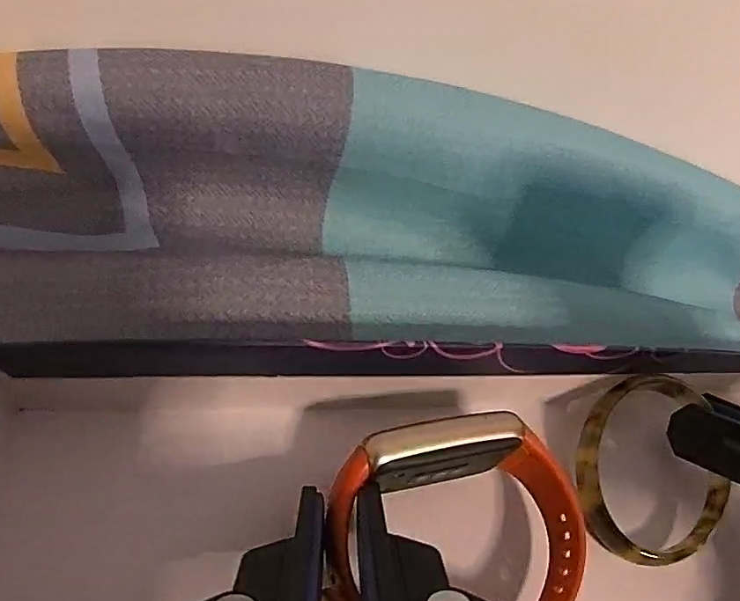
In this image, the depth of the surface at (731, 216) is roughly 23.2cm.
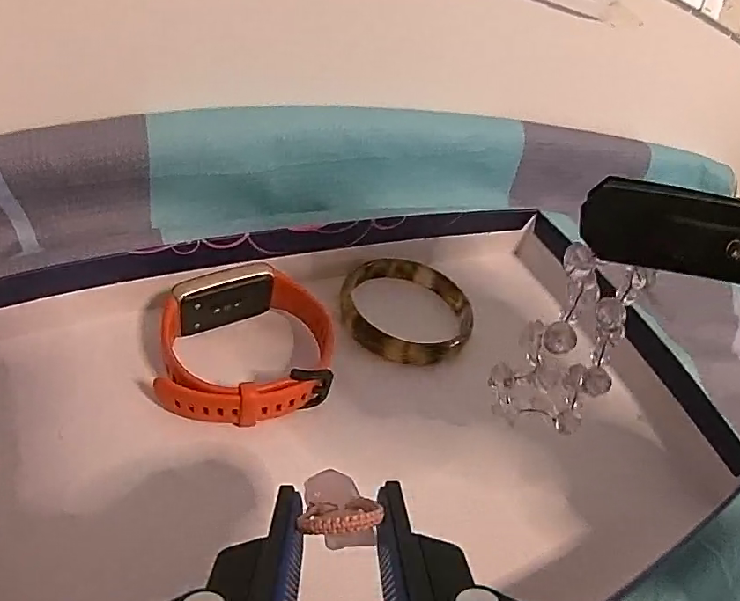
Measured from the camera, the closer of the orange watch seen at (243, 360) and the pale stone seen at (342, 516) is the pale stone.
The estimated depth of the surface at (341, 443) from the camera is 18.9cm.
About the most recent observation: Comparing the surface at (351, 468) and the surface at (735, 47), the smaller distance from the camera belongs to the surface at (351, 468).
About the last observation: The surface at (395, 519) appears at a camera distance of 10.1cm.
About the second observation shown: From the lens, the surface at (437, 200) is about 35.7cm away.
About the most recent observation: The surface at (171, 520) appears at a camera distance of 15.1cm.
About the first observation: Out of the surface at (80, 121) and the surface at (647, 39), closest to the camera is the surface at (80, 121).
